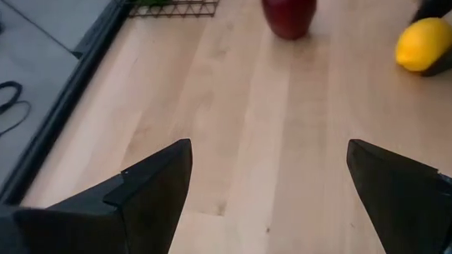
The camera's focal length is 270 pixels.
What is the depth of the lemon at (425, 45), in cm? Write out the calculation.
Actual span ~ 4.5 cm
Endpoints: (407, 27), (437, 57)
Span in pixels = sqrt((437 - 407)**2 + (57 - 27)**2) = 42 px
Distance from the camera = focal length * actual span / span in pixels = 270 * 4.5 / 42 = 28.9 cm
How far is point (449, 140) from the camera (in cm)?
26.3
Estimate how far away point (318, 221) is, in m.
0.250
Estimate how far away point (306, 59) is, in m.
0.349
